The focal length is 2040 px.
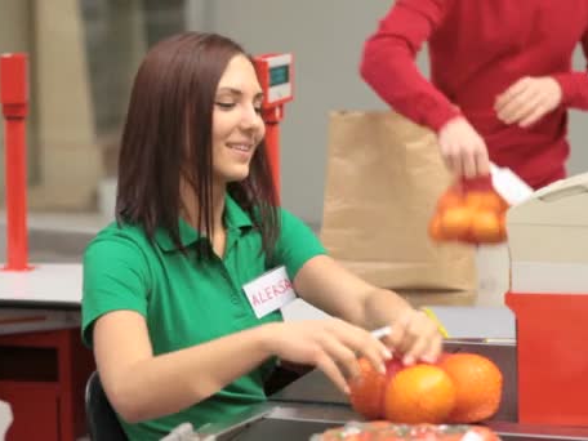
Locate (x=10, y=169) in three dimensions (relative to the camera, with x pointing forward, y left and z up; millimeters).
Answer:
(4987, 692, 124)

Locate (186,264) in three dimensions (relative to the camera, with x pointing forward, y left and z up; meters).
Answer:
(2.90, 0.15, -0.06)

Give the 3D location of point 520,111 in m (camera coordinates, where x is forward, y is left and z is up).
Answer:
(4.13, -0.46, 0.22)

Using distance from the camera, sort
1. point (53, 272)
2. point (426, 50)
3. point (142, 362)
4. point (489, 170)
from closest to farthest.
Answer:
1. point (142, 362)
2. point (489, 170)
3. point (53, 272)
4. point (426, 50)

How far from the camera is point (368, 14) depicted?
9.00 metres

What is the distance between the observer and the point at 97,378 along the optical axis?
2.83m

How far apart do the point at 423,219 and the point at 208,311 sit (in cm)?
198

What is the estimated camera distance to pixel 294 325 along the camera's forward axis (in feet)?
7.91

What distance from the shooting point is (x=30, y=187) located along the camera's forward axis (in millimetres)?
10160

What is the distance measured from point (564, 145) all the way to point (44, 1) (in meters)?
5.80

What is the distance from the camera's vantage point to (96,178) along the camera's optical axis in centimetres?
1015

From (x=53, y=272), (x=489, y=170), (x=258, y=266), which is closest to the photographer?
(x=258, y=266)

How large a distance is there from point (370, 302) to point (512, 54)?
1480 mm

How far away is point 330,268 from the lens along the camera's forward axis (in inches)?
124

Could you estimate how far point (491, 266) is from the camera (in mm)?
4134

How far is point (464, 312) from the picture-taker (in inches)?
142

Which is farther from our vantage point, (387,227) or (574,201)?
(387,227)

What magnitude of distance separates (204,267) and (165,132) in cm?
24

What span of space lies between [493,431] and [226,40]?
28.4 inches

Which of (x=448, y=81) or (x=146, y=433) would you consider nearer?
(x=146, y=433)

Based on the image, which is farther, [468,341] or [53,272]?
[53,272]

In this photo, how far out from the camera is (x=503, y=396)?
2783 mm

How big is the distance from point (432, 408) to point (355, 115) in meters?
2.52
